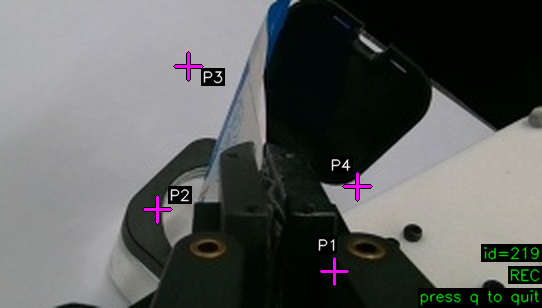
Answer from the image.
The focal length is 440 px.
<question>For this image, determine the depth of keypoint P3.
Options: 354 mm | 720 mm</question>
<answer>354 mm</answer>
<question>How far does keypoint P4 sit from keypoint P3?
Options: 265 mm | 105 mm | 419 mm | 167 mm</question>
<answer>167 mm</answer>
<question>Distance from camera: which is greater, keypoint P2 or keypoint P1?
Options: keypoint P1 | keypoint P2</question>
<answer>keypoint P2</answer>
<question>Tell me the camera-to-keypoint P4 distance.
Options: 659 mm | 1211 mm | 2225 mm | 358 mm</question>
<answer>358 mm</answer>
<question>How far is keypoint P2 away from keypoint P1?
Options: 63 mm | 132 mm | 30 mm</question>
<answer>132 mm</answer>
